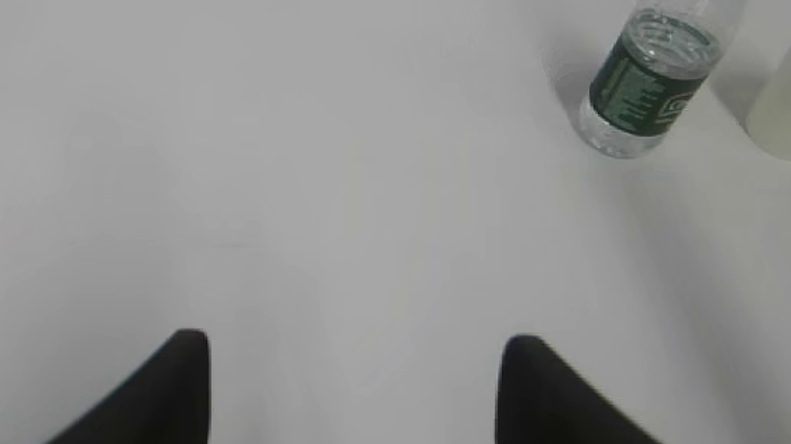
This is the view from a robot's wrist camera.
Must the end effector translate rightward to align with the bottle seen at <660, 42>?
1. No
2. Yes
2.

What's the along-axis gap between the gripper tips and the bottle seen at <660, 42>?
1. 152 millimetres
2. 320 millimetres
2.

